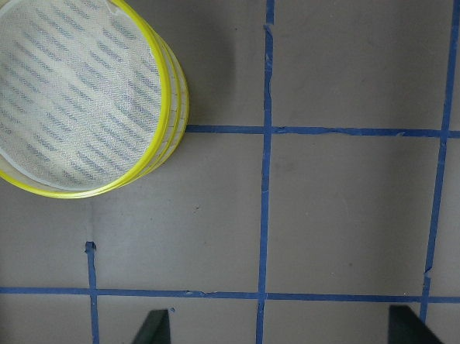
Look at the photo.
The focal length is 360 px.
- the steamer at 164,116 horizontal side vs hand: left
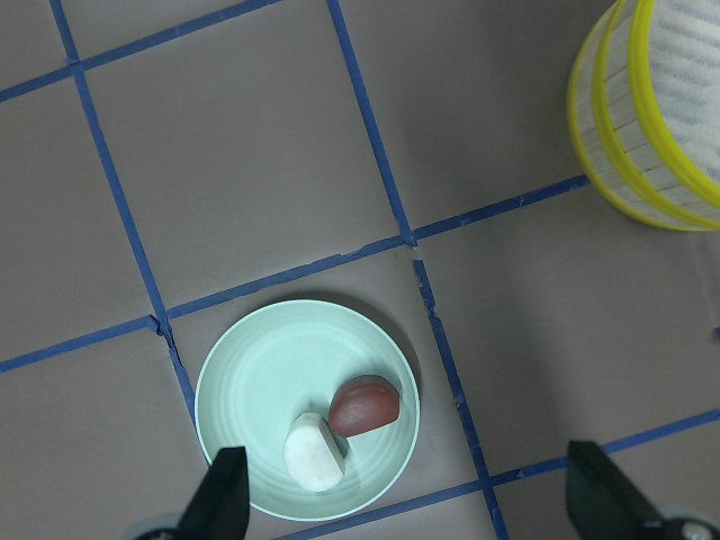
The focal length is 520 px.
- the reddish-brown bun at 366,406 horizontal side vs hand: left
